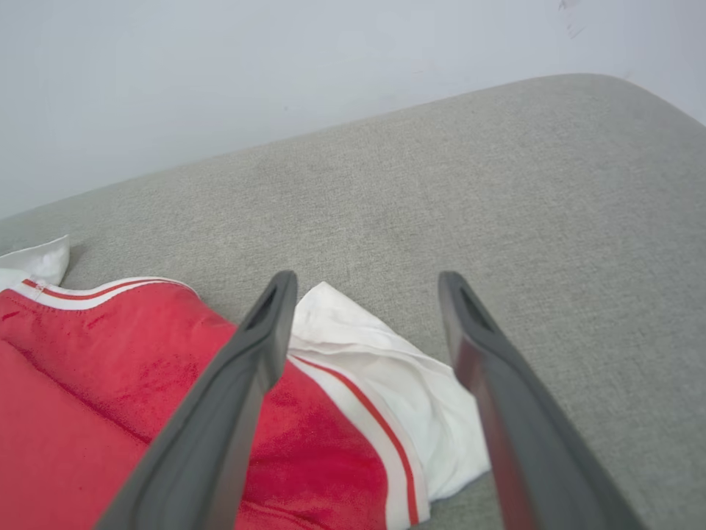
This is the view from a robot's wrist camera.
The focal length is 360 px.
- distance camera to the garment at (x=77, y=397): 19.5 cm
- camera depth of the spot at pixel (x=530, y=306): 19.8 cm
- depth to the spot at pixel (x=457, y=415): 16.9 cm
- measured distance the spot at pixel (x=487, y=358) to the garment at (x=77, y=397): 22.2 cm
